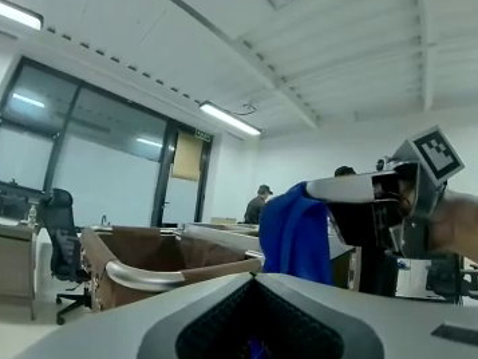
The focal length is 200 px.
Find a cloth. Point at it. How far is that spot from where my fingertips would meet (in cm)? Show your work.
Where the fingertips would meet: pixel (270, 265), depth: about 11.0 cm
Cloth: pixel (292, 232), depth: about 19.5 cm
Forward = object depth - fingertip depth = 19.5 - 11.0 = 8.5 cm
Right of the fingertips: about 2.7 cm
Down from the fingertips: about 0.7 cm
Distance = sqrt(forward^2 + right^2 + down^2) = sqrt(8.5^2 + 2.7^2 + 0.7^2) = 8.9 cm
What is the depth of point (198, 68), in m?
2.584
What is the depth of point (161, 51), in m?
2.219
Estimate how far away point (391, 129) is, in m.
3.055
